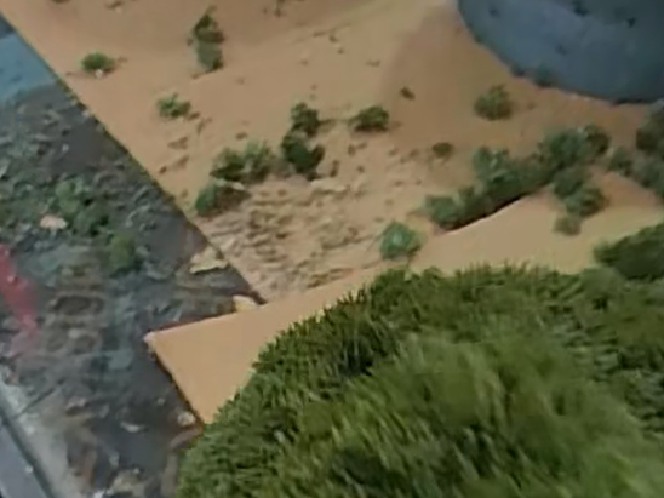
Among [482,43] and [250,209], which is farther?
[482,43]

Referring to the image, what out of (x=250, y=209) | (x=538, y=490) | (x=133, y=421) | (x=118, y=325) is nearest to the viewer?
(x=538, y=490)

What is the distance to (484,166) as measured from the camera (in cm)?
73.1

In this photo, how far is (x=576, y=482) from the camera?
7.05 inches

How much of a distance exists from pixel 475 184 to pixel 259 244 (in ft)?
0.55

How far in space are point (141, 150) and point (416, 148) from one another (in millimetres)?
233

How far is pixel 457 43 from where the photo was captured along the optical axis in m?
0.93

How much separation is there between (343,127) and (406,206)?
10.3cm

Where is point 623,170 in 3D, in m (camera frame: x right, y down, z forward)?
(0.215, -0.059, 0.733)

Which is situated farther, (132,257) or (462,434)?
(132,257)

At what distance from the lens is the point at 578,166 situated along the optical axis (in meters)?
0.75

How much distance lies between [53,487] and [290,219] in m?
0.28

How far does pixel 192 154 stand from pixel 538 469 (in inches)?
25.35

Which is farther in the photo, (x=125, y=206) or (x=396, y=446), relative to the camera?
(x=125, y=206)

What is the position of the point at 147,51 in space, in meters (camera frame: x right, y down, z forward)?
(-0.190, -0.204, 0.974)

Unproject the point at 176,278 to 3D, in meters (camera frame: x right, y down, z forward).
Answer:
(-0.112, 0.021, 0.688)

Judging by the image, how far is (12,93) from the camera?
0.93 metres

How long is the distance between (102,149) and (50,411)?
29.6cm

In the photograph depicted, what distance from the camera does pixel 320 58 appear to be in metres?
0.91

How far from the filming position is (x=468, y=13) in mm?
923

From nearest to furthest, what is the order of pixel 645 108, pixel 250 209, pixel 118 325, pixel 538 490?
pixel 538 490 → pixel 118 325 → pixel 250 209 → pixel 645 108

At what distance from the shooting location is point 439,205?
74.0 cm

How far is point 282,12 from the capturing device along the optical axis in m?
1.05
